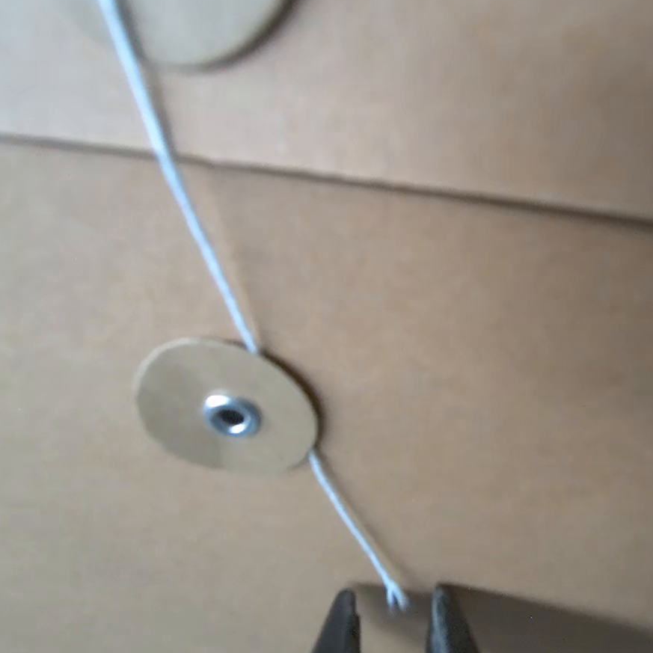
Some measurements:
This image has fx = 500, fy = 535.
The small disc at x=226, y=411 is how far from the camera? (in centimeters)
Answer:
In this image, the depth of the small disc at x=226, y=411 is roughly 7.7 cm.
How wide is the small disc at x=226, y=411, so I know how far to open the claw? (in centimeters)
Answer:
The small disc at x=226, y=411 is approximately 2.9 cm in width.
